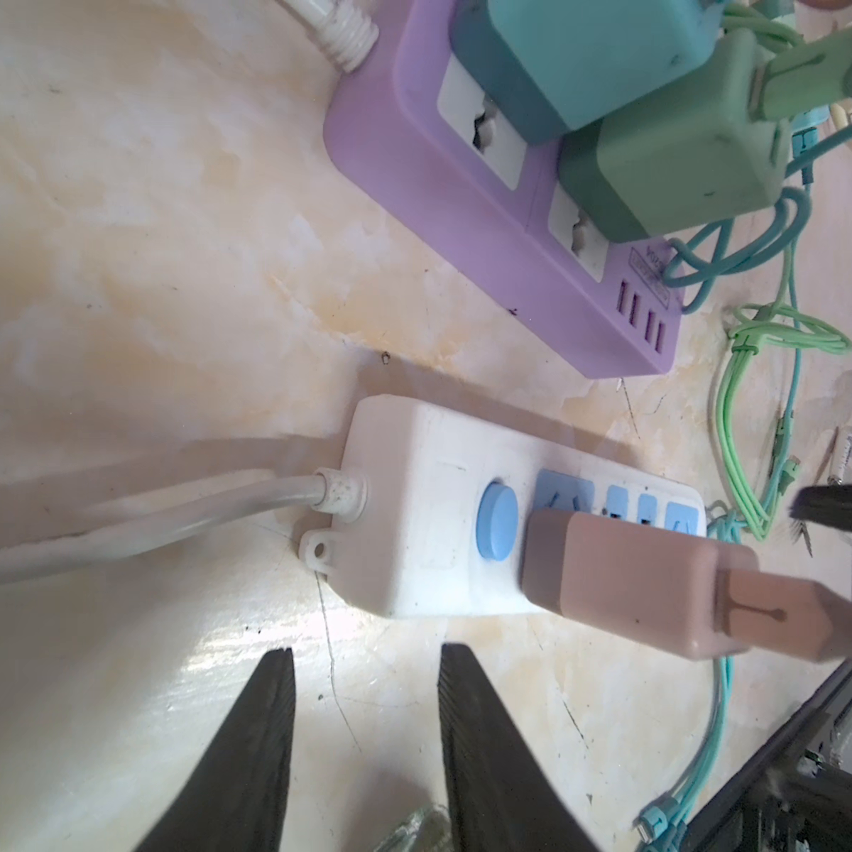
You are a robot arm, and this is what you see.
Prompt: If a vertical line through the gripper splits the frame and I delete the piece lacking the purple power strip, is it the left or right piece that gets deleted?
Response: left

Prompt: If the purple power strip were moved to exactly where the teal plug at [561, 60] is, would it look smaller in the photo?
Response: no

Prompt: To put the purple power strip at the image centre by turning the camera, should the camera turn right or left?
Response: right

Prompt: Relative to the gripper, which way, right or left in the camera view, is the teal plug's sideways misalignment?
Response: right

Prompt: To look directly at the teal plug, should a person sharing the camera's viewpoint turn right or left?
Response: right

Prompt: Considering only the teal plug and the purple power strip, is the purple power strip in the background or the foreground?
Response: the background

